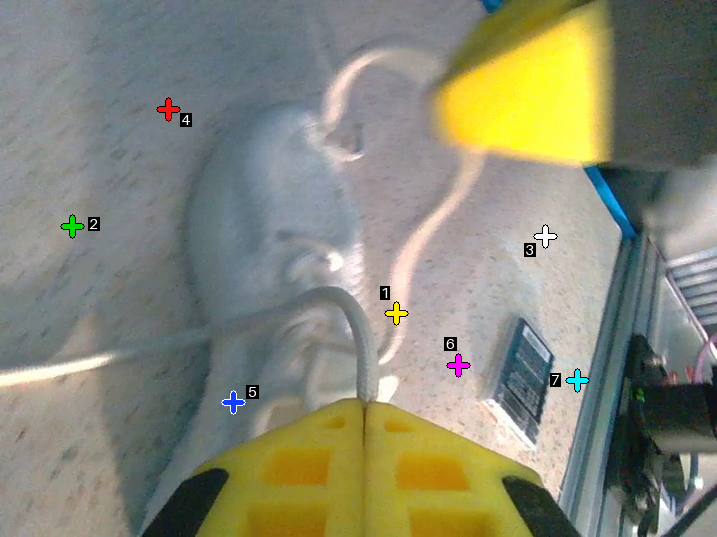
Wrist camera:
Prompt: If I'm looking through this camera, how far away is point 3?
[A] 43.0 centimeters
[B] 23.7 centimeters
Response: A

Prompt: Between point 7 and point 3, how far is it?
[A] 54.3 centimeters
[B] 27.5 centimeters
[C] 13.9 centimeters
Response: C

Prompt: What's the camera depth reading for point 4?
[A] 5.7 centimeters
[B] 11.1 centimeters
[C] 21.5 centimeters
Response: C

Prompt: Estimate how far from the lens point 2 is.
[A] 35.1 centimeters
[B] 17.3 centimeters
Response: B

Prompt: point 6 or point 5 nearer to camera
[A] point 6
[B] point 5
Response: B

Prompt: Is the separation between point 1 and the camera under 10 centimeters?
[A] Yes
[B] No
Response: B

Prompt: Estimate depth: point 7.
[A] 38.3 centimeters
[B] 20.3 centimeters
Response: A

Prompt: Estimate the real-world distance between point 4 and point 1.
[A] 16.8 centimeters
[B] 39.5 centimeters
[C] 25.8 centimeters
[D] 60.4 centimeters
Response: A

